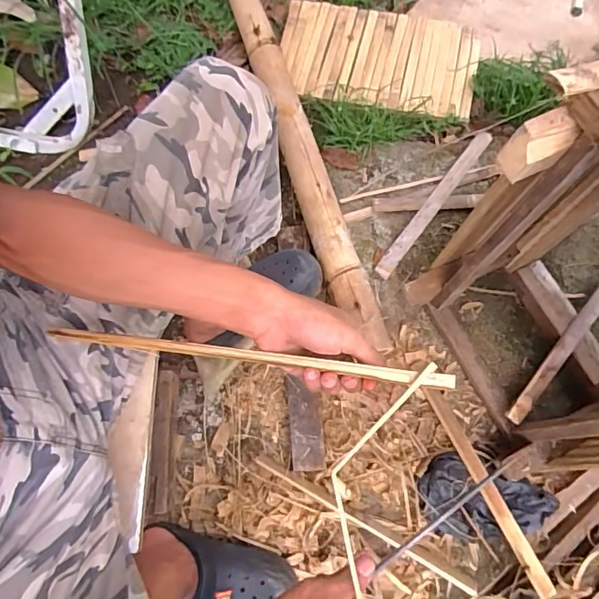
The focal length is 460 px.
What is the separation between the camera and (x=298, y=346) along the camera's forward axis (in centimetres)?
41.5

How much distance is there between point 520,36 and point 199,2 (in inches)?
31.86

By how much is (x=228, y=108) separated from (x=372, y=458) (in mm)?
590

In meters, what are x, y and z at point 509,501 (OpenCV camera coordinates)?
(0.333, 0.320, 0.729)

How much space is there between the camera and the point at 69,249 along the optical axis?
380mm

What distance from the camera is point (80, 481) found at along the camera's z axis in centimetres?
46.7

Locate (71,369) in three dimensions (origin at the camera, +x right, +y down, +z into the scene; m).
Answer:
(-0.241, 0.074, 0.486)

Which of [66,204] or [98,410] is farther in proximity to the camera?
[98,410]

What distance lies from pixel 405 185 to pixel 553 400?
0.506 metres

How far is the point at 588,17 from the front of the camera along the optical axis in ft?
3.879

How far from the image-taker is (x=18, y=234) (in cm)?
36.6

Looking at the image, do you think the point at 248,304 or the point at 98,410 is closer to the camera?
the point at 248,304

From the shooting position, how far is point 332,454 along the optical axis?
800 mm

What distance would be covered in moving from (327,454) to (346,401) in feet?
0.318

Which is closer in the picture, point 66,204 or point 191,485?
point 66,204

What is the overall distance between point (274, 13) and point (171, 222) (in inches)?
35.81

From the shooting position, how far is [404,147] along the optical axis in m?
0.994

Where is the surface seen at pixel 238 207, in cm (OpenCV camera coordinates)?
(-7.5, -11.3, 56.7)

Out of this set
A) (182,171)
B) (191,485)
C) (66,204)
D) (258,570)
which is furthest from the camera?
(191,485)

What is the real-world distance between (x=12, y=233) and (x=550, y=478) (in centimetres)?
86.9

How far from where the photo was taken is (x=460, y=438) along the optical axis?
79.9 centimetres

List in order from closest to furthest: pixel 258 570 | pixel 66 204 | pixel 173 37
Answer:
pixel 66 204, pixel 258 570, pixel 173 37

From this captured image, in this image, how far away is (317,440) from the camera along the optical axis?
2.617ft
